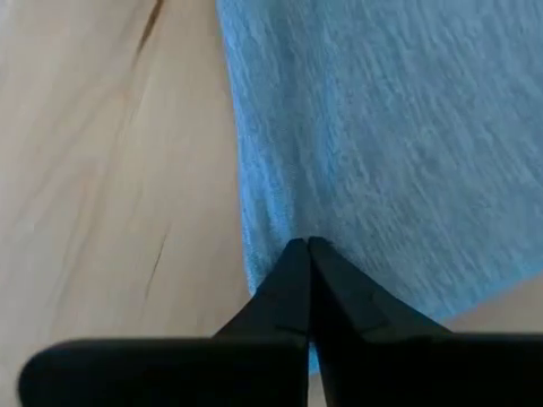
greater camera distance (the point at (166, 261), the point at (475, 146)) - the point at (475, 146)
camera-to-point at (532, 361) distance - 3 centimeters
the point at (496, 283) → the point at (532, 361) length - 10 centimeters
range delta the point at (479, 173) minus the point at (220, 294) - 3 centimeters
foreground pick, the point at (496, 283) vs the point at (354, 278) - the point at (354, 278)
